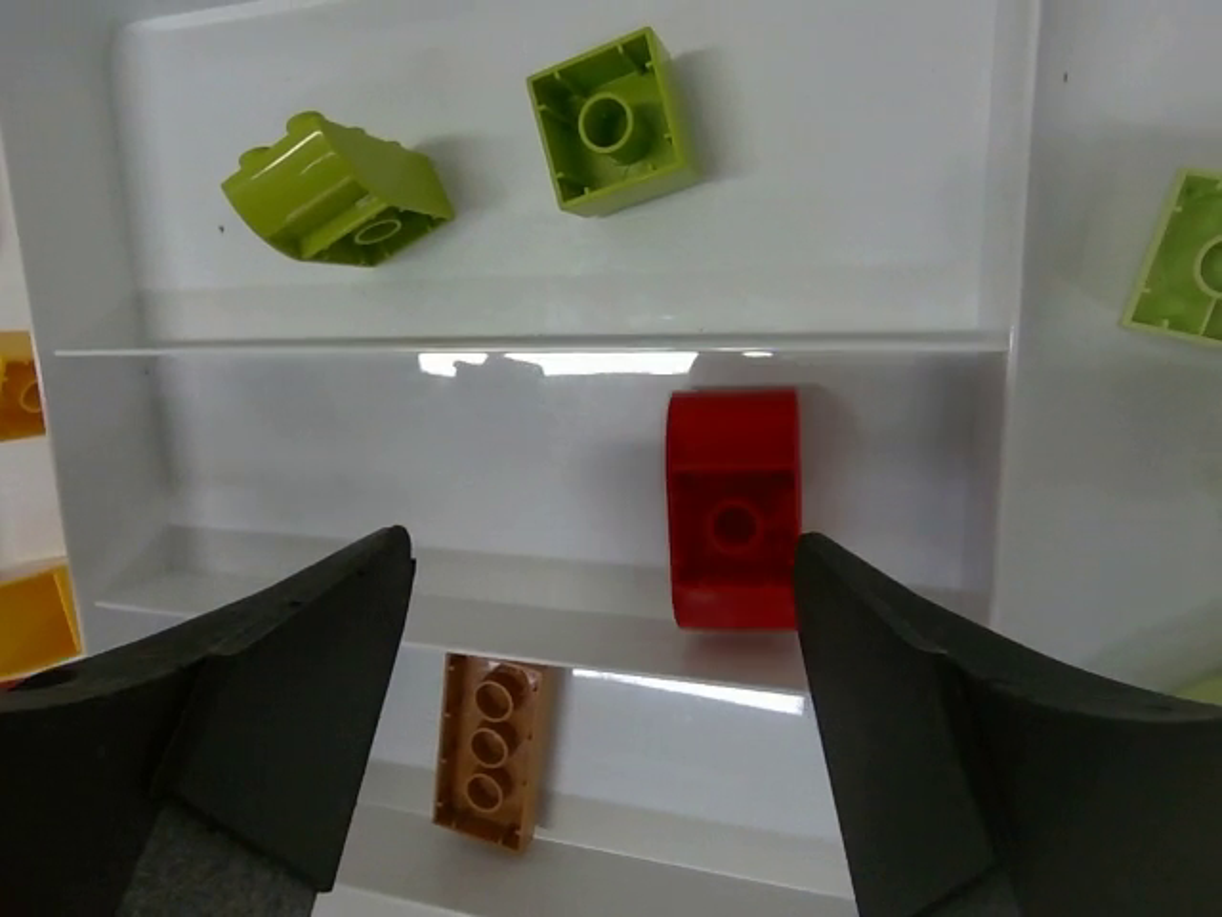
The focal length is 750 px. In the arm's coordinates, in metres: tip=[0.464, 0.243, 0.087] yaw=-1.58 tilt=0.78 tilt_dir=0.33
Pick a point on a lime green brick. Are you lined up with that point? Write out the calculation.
Lime green brick: at (608, 115)
Where the gripper would land if lowered vertically: (653, 509)
Offset right in the image ≈ -0.011 m
Offset up in the image ≈ 0.094 m
Image right, in the arm's axes = (cos(yaw), sin(yaw)) = (cos(-1.58), sin(-1.58)) = (-0.009, -1.000)
Image up, in the arm's axes = (-sin(yaw), cos(yaw)) = (1.000, -0.009)
Move = offset right × image right + offset up × image up = -0.011 × (-0.009, -1.000) + 0.094 × (1.000, -0.009) = (0.094, 0.010) m
Target = tip + move = (0.464, 0.243) + (0.094, 0.010) = (0.558, 0.253) m
Length of the move = √(0.094² + 0.010²) = 0.095 m
Lined up (within 0.02 m)? 0.095 ≥ 0.02, so no
